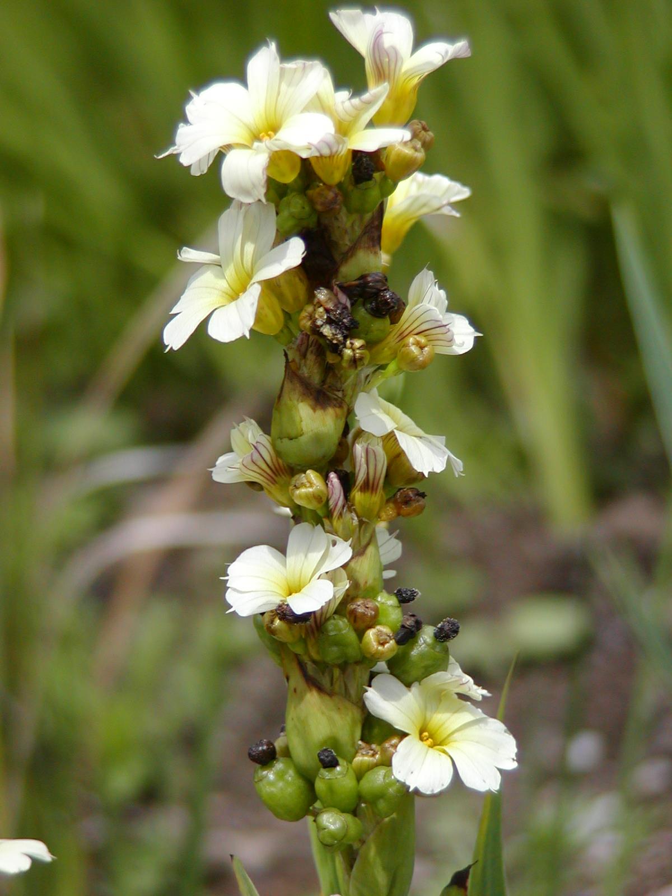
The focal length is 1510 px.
How big is the white flower at bottom edge at (441, 736) along its longest side in millimetres?

around 25 mm

Please report the distance between the lens and the white petal at (264, 85). Give it in millimetres.

around 242 mm

What's the overall length of the white petal at (264, 85) in millimetres?

around 14 mm

